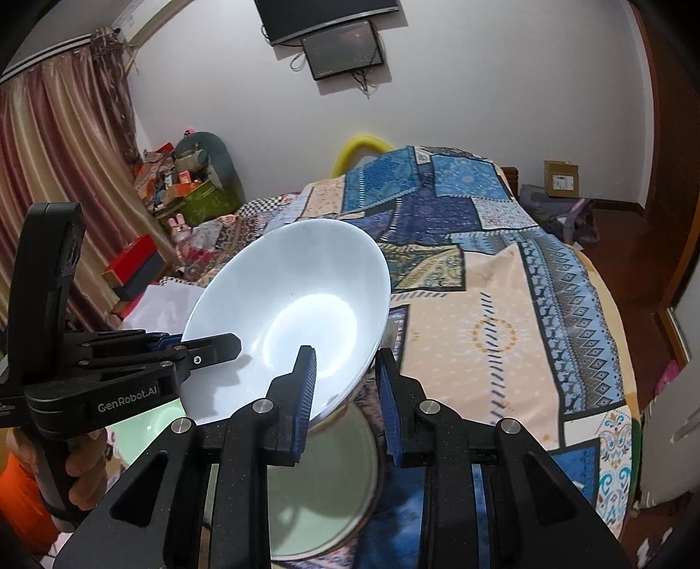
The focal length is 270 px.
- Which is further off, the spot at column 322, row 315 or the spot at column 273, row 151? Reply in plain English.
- Between the spot at column 273, row 151 and the spot at column 322, row 315, the one that lies farther from the camera is the spot at column 273, row 151.
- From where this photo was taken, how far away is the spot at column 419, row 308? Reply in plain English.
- From the viewpoint of this photo, the spot at column 419, row 308 is 13.0 inches away.
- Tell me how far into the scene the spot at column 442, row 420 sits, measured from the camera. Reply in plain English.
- Relative to the camera, the spot at column 442, row 420 sits at a depth of 2.8 inches.
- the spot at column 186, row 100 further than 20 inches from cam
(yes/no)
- yes
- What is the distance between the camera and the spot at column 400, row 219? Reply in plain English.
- Relative to the camera, the spot at column 400, row 219 sits at a depth of 23.6 inches.
